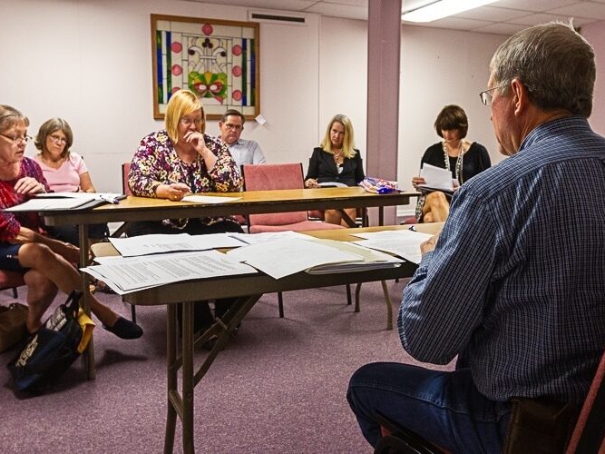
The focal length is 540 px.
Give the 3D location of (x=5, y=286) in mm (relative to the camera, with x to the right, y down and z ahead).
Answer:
(-1337, 268, 2380)

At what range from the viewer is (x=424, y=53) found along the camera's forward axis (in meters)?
6.99

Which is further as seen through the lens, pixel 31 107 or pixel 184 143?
pixel 31 107

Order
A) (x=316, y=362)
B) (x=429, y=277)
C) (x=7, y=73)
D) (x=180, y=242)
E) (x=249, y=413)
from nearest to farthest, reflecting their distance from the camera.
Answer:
(x=429, y=277)
(x=180, y=242)
(x=249, y=413)
(x=316, y=362)
(x=7, y=73)

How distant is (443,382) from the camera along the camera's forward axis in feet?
3.36

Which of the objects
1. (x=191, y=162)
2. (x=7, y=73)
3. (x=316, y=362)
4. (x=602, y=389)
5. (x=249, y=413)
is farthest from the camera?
(x=7, y=73)

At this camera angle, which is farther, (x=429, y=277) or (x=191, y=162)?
(x=191, y=162)

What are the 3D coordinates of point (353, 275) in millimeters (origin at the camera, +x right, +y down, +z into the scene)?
(110, 105, 1172)

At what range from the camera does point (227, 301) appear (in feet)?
9.24

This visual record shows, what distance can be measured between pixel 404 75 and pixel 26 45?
4.34m

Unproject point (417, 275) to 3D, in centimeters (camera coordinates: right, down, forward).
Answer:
(20, 9, 96)

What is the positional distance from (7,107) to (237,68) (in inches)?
144

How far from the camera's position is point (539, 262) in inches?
32.2

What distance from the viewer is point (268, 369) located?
7.78ft

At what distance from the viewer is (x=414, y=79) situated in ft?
22.9

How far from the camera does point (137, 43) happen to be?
5.41 m

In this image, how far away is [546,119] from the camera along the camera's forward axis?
0.95m

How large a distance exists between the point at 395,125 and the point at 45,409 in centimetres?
318

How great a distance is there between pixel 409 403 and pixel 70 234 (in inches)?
109

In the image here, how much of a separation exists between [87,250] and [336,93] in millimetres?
4854

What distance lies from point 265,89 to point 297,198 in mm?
3749

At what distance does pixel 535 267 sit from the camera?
82 cm

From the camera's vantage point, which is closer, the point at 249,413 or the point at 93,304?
the point at 249,413
